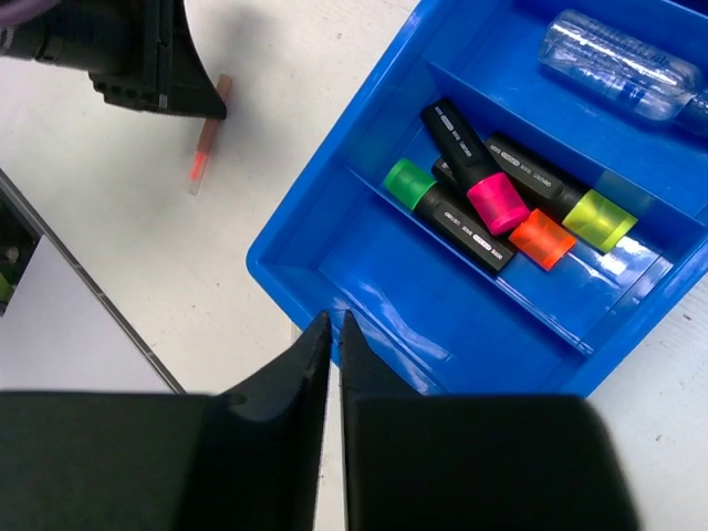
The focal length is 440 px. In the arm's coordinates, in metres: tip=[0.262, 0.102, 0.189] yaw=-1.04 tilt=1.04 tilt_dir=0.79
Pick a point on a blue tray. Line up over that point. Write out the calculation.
Blue tray: pixel (458, 329)
Where the gripper would land: (443, 319)
Gap right in the picture ≈ 0.011 m
Gap up in the picture ≈ -0.007 m
Picture right, in the arm's axes = (cos(yaw), sin(yaw)) = (cos(-1.04), sin(-1.04)) = (0.506, -0.862)
Picture up, in the arm's axes = (-sin(yaw), cos(yaw)) = (0.862, 0.506)
Move = gap right * picture right + gap up * picture up = 0.011 * (0.506, -0.862) + (-0.007) * (0.862, 0.506) = (0.000, -0.013) m
Goal = tip + move = (0.262, 0.102) + (0.000, -0.013) = (0.262, 0.089) m
Length of the move = sqrt(0.000^2 + (-0.013)^2) = 0.013 m
Lined up already (within 0.02 m)? 0.013 < 0.02, so yes
